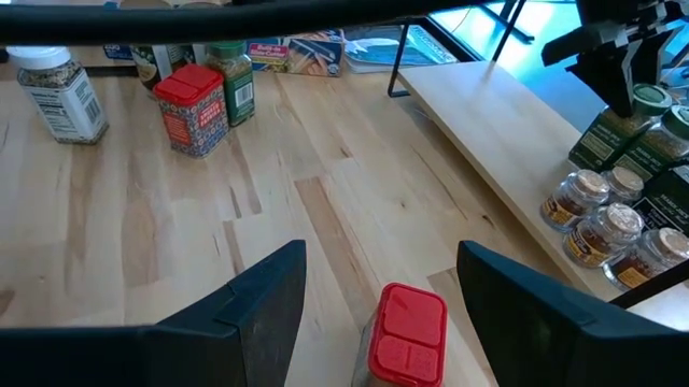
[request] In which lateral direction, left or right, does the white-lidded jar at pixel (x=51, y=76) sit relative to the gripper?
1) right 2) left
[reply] 2
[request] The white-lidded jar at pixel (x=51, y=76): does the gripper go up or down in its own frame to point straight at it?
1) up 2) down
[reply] 1
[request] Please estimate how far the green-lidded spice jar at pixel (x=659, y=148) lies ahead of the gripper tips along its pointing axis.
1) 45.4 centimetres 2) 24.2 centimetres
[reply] 2
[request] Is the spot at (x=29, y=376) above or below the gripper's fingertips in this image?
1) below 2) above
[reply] 1
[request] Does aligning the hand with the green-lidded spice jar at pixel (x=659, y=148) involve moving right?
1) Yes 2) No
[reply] 1
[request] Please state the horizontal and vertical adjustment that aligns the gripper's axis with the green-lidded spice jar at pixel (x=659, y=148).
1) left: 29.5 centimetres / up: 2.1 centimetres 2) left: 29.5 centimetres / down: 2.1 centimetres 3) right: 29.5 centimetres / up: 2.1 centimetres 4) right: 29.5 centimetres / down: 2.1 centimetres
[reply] 4
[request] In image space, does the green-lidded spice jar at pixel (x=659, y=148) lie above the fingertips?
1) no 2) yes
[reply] 2
